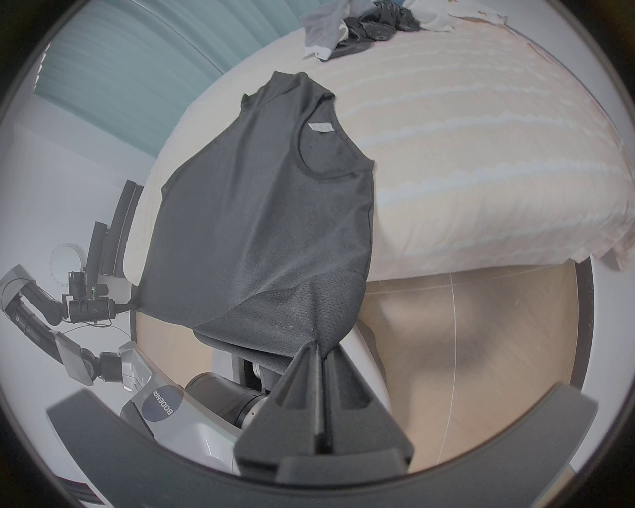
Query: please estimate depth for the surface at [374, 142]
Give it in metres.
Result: 0.173
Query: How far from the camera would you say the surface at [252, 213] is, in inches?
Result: 8.9
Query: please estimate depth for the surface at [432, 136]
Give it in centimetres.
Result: 14.5
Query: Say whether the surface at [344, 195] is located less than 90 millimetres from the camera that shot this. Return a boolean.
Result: false
